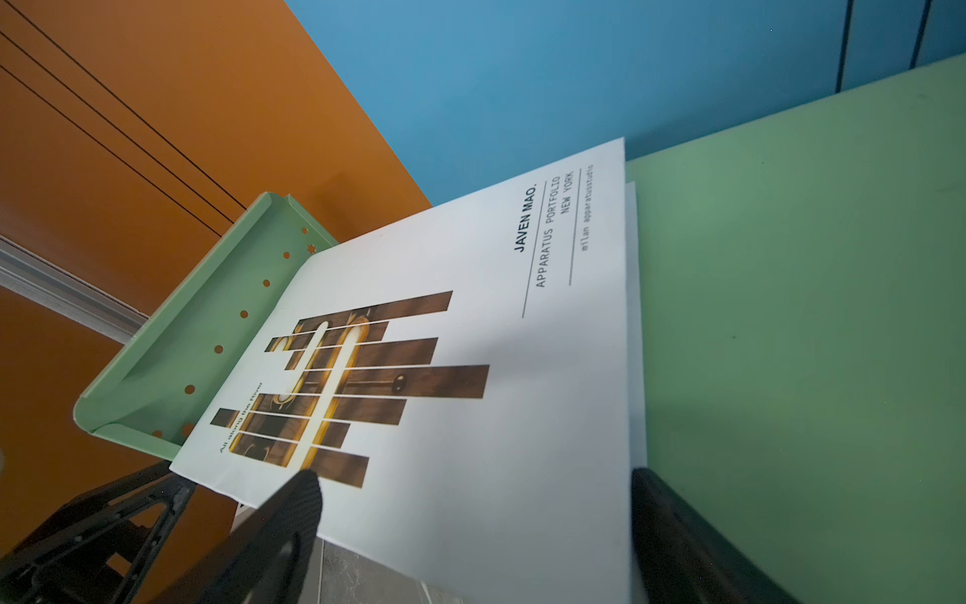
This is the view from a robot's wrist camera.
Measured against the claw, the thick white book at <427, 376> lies left.
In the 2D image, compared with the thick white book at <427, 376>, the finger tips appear lower.
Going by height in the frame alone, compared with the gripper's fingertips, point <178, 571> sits lower.
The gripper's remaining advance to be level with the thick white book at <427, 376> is 0.06 m.
